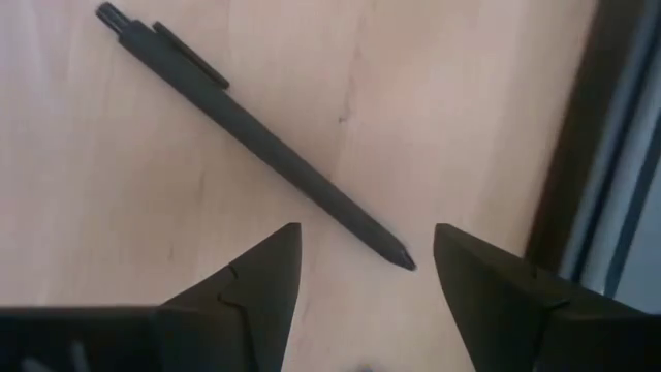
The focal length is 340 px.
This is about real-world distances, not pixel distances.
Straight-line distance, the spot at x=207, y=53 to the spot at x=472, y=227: 13 centimeters.
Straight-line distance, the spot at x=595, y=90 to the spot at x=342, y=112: 11 centimeters.
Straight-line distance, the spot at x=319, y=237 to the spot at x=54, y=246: 10 centimeters.
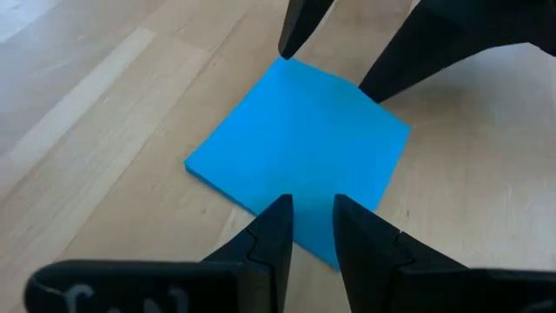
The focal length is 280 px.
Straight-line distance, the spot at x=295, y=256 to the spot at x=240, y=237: 4 centimeters.
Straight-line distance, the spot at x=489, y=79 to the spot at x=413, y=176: 9 centimeters.
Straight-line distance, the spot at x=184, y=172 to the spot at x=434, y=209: 11 centimeters.
